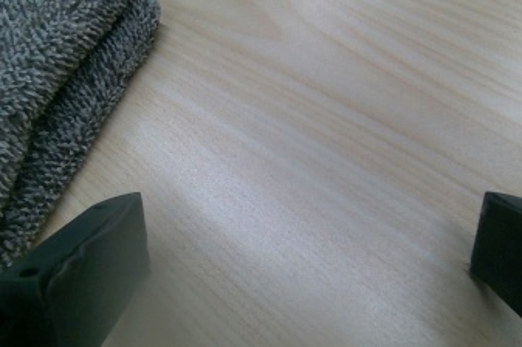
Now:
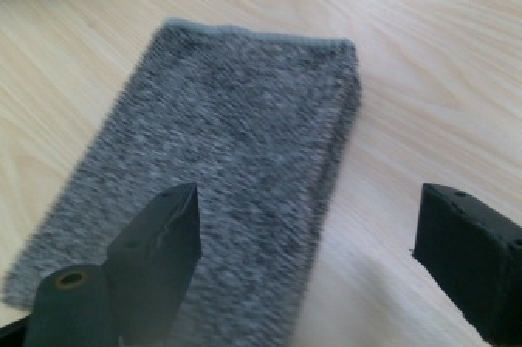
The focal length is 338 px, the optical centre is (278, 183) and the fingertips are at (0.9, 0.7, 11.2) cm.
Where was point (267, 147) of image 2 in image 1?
out of view
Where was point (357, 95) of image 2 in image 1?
[146, 21]
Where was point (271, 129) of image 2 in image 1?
out of view
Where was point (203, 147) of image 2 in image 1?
out of view
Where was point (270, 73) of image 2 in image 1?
out of view
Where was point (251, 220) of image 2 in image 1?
out of view
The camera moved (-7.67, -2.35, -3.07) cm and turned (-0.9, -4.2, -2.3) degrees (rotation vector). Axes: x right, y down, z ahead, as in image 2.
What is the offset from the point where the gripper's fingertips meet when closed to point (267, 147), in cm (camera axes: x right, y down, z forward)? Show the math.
Same point in image 1: out of view, so can't triangulate
Estimated depth ≈ 13.8 cm
Right of the camera = (x − centre x) × depth ÷ focal length = (267 − 278) × 13.8 ÷ 338 = -0.4 cm
Down from the camera = (y − centre y) × depth ÷ focal length = (147 − 183) × 13.8 ÷ 338 = -1.5 cm
From the fingertips = (right, down, depth) − fingertips = (-0.4, -1.5, 13.8) − (0.9, 0.7, 11.2) = (-1.3, -2.2, 2.6) cm
Between the fingers? no
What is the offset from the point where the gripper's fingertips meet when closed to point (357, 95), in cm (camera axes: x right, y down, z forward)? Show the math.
Same point in image 1: (146, 21)
Lens distortion: small
With the camera's turn undone = (146, 21) rotated by (0.9, 4.2, 2.3) degrees = (179, 14)
Parallax in x = 179 − 357 = -178 px
Pixels from centre = 179 − 278 = -99 px
Depth = (focal length × move right − pixels from centre × move ahead) ÷ parallax = (338 × (-7.67) − (-99) × (-3.07)) ÷ (-178) = (-2592.46 − 303.93) ÷ (-178) = -2896.39 ÷ (-178) = 16.3 cm
Right of the camera = (x − centre x) × depth ÷ focal length = (357 − 278) × 16.3 ÷ 338 = 3.8 cm
Down from the camera = (y − centre y) × depth ÷ focal length = (95 − 183) × 16.3 ÷ 338 = -4.2 cm
From the fingertips = (right, down, depth) − fingertips = (3.8, -4.2, 16.3) − (0.9, 0.7, 11.2) = (2.9, -4.9, 5.1) cm
Between the fingers? no
